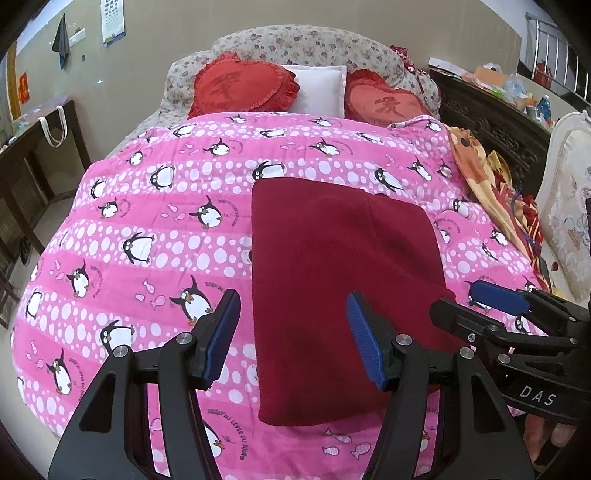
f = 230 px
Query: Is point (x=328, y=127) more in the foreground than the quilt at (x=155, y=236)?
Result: No.
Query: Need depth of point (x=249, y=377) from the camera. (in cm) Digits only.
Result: 18
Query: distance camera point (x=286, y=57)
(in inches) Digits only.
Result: 28
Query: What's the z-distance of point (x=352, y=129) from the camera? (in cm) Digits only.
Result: 44
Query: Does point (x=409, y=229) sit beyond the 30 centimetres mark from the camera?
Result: No.
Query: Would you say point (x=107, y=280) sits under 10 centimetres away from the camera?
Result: No.
